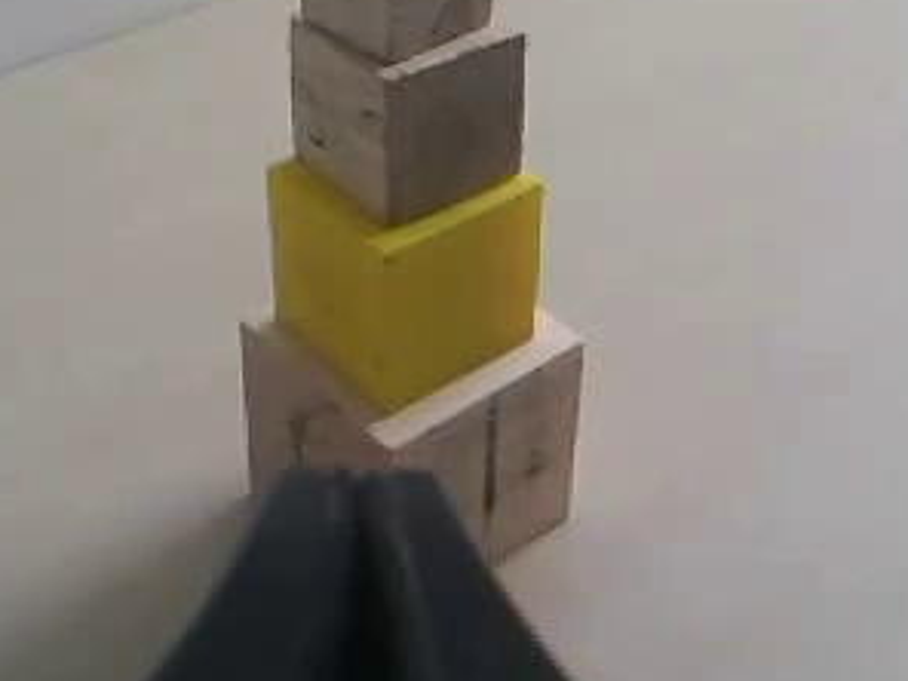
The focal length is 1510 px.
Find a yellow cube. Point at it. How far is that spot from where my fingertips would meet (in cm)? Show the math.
Where the fingertips would meet: pixel (372, 583), depth ≈ 12.0 cm
Yellow cube: pixel (409, 302), depth ≈ 43.0 cm
Ahead = object depth − fingertip depth = 43.0 − 12.0 = 31.0 cm
Right of the fingertips ≈ 1.5 cm
Down from the fingertips ≈ 0.3 cm
Distance = √(ahead² + right² + down²) = √(31.0² + 1.5² + 0.3²) = 31.0 cm
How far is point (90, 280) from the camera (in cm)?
63.4
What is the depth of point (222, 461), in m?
0.543
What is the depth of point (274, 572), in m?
0.097
